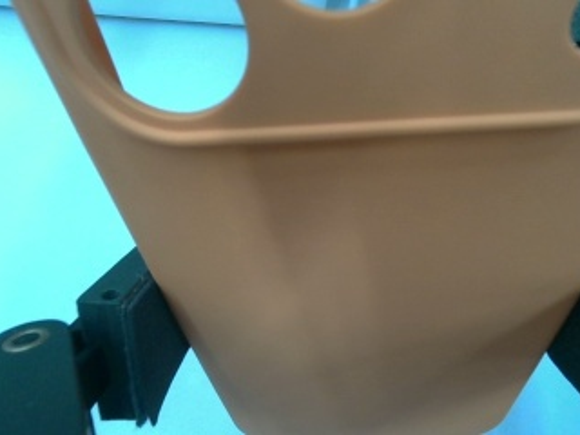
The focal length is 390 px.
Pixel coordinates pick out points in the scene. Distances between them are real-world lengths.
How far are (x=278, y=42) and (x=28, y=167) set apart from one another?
223mm

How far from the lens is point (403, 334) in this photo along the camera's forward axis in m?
0.072

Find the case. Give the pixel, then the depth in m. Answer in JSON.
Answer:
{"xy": [385, 225], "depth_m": 0.055}

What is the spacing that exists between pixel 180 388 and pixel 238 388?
8.4cm

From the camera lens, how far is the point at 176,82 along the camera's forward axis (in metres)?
0.235

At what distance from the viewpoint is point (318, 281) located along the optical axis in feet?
0.208

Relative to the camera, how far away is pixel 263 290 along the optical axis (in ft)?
0.214

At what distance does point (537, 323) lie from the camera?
7.0 cm

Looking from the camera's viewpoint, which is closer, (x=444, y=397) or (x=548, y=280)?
(x=548, y=280)

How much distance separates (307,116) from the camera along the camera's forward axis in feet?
0.145

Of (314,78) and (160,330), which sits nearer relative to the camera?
(314,78)

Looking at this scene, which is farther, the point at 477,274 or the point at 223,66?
the point at 223,66

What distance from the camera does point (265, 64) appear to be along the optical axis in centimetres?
4.0

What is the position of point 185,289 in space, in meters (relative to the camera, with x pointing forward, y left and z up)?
(0.070, 0.018, -0.012)

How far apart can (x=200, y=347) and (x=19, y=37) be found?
275 mm

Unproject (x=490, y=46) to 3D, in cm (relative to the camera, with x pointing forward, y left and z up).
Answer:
(3.7, -1.9, 1.7)

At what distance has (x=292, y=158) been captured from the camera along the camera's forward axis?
0.048 metres

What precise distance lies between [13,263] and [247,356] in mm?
164
